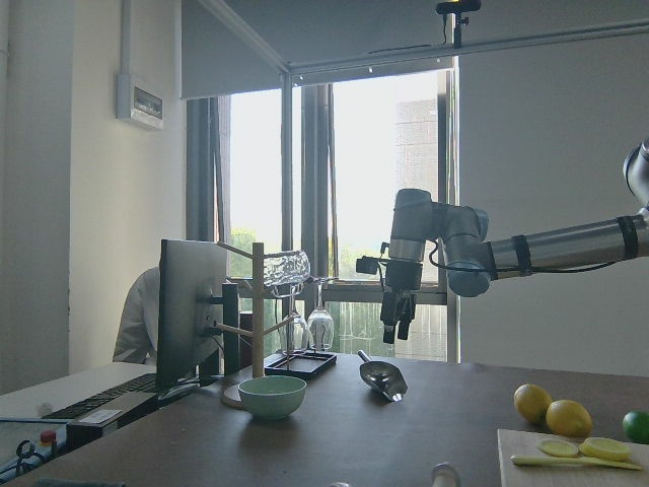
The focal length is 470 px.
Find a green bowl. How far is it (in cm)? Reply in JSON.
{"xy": [271, 396], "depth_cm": 86.1}
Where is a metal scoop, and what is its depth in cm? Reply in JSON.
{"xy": [381, 375], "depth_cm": 110.9}
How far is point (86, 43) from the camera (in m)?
2.443
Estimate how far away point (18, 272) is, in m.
2.395
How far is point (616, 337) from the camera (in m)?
2.264
